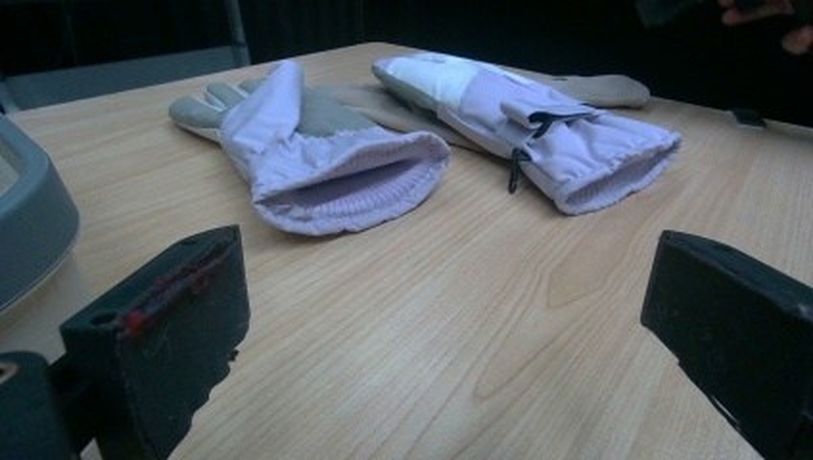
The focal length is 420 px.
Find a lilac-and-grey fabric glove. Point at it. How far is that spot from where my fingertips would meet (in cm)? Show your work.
Where the fingertips would meet: pixel (442, 257), depth ≈ 11.4 cm
Lilac-and-grey fabric glove: pixel (591, 154), depth ≈ 24.4 cm
Ahead = object depth - fingertip depth = 24.4 - 11.4 = 13.0 cm
Right of the fingertips ≈ 9.9 cm
Down from the fingertips ≈ -5.2 cm
Total distance = sqrt(ahead^2 + right^2 + down^2) = sqrt(13.0^2 + 9.9^2 + (-5.2)^2) = 17.1 cm
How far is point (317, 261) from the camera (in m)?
0.207
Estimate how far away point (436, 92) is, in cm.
31.5
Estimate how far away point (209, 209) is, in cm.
24.6
